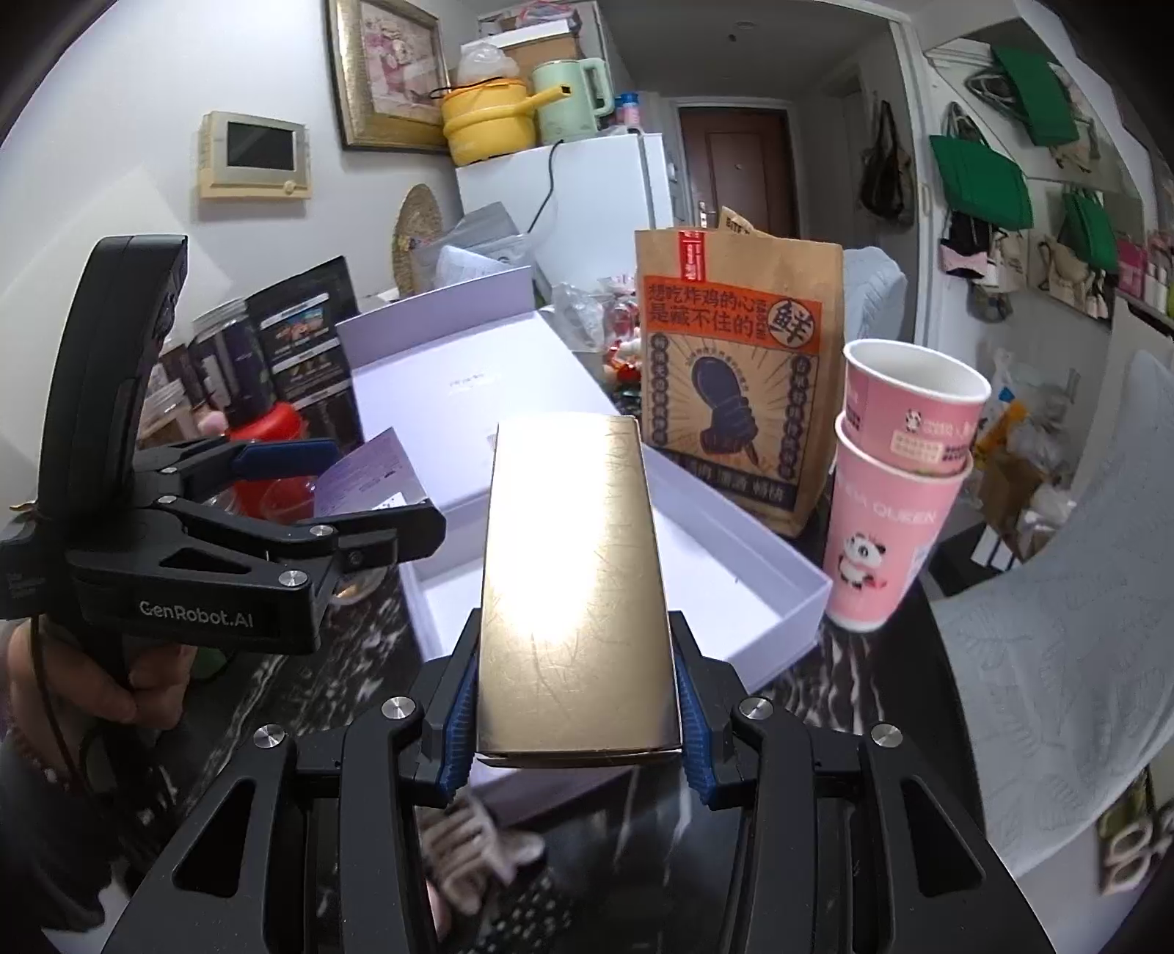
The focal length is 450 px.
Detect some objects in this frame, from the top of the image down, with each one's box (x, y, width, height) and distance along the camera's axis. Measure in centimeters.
white refrigerator: [456, 133, 218, 158]; 85.5 cm
brown paper bag: [636, 219, 208, 317]; 30.7 cm
gray fabric chair: [844, 247, 64, 94]; 41.8 cm
white open box: [340, 269, 491, 552]; 42.9 cm
pink paper cup: [844, 339, 147, 137]; 16.0 cm
pink paper cup: [823, 412, 149, 221]; 19.8 cm

